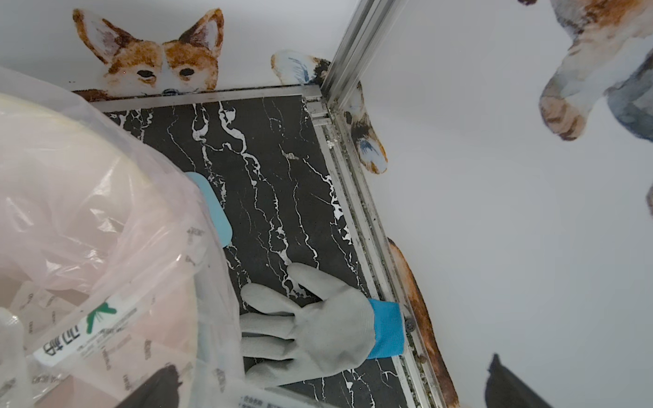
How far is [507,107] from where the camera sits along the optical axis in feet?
0.97

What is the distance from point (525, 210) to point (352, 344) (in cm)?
23.6

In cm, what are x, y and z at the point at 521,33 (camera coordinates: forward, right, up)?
(27.1, 17.1, 13.9)

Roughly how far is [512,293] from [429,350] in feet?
0.58

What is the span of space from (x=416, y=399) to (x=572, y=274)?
0.25 m

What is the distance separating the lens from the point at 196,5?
0.34 meters

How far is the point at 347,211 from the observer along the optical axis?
18.00 inches

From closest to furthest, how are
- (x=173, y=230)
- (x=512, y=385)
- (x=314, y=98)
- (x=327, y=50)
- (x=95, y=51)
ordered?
(x=512, y=385)
(x=173, y=230)
(x=95, y=51)
(x=327, y=50)
(x=314, y=98)

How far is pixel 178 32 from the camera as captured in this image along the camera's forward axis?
1.187 feet

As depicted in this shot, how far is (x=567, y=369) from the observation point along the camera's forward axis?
0.29 metres

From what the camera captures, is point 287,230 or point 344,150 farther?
point 344,150

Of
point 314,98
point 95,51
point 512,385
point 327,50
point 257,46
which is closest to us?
point 512,385

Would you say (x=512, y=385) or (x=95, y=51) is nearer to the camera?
(x=512, y=385)

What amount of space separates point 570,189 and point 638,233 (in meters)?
0.05

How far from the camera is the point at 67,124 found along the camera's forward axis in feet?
0.46

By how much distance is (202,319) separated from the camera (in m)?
0.13

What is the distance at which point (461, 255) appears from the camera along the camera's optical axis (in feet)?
1.24

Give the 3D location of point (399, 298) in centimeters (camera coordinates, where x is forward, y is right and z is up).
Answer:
(45.8, 10.7, -13.0)

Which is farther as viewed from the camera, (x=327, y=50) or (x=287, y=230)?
(x=327, y=50)

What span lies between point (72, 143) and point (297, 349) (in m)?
0.28

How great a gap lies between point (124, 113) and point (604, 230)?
50.5 cm

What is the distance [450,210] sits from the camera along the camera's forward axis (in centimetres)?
38.3

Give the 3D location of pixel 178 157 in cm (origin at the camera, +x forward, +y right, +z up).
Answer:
(39.5, -18.4, 5.4)
